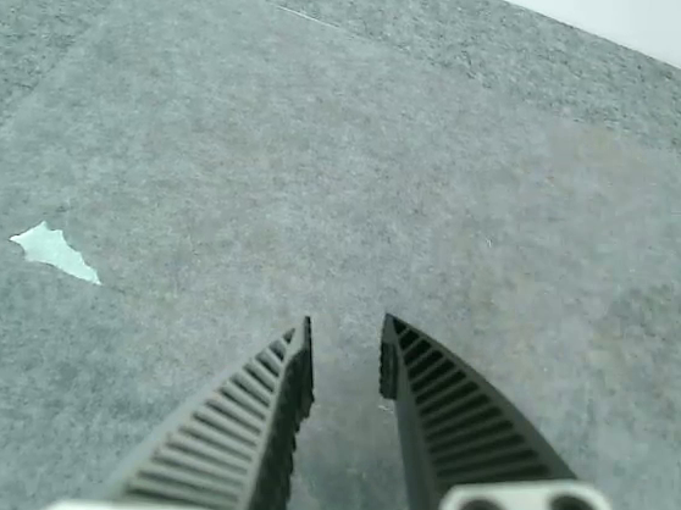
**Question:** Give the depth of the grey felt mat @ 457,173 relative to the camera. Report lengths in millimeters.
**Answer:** 247 mm

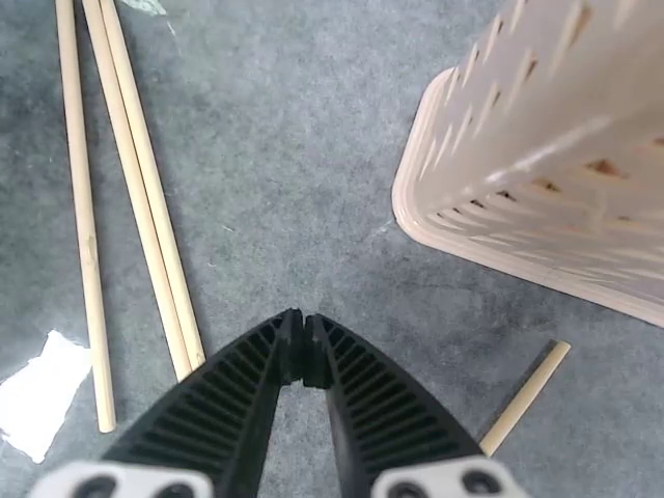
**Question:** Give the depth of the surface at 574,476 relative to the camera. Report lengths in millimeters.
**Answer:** 184 mm

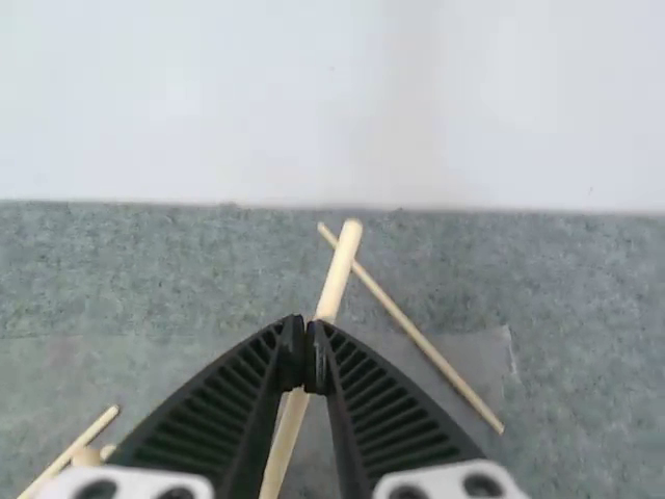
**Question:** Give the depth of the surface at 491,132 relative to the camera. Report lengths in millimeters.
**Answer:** 344 mm

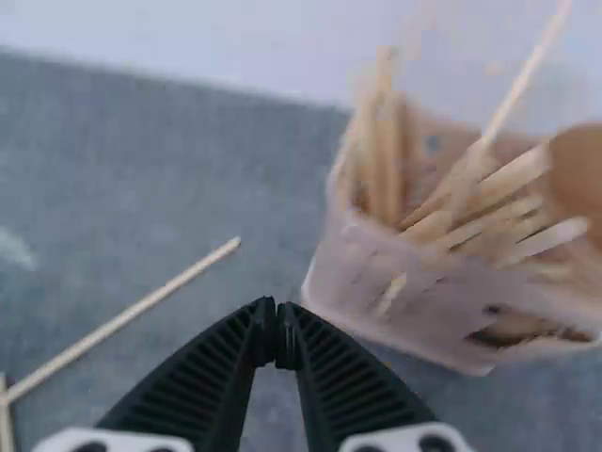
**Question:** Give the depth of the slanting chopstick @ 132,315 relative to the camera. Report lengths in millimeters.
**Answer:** 300 mm

